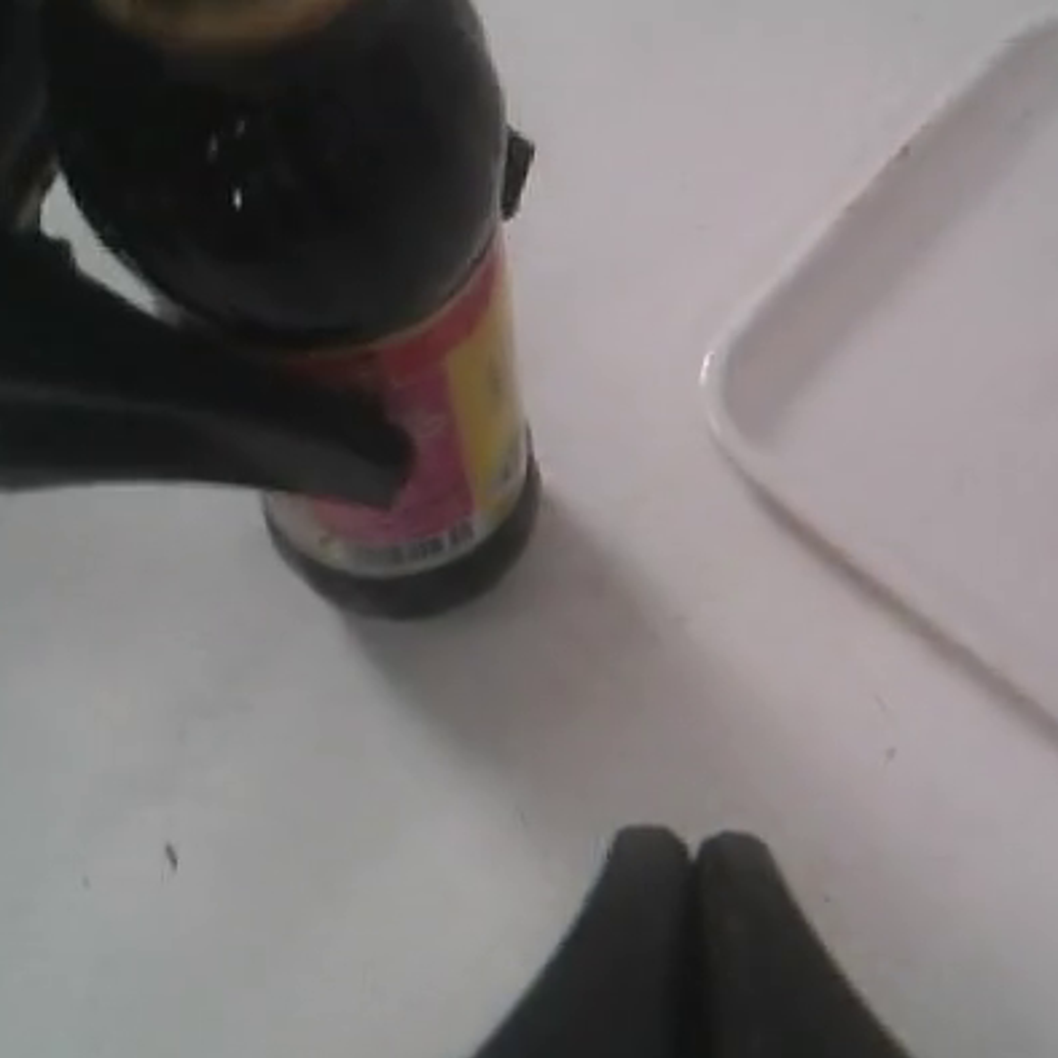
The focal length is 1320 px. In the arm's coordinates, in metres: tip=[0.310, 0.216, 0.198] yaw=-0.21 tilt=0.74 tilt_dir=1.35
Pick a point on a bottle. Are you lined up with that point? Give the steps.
Bottle: at (304, 167)
Where the gripper would land if it went straight down: (659, 1052)
Offset right in the image ≈ -0.053 m
Offset up in the image ≈ 0.105 m
Image right, in the arm's axes = (cos(yaw), sin(yaw)) = (cos(-0.21), sin(-0.21)) = (0.978, -0.208)
Image up, in the arm's axes = (-sin(yaw), cos(yaw)) = (0.208, 0.978)
Move = offset right · image right + offset up · image up = -0.053 · (0.978, -0.208) + 0.105 · (0.208, 0.978) = (-0.030, 0.114) m
Goal = tip + move = (0.310, 0.216) + (-0.030, 0.114) = (0.280, 0.330) m
Length of the move = √((-0.030)² + 0.114²) = 0.118 m
Lined up (within 0.02 m)? 0.118 ≥ 0.02, so no
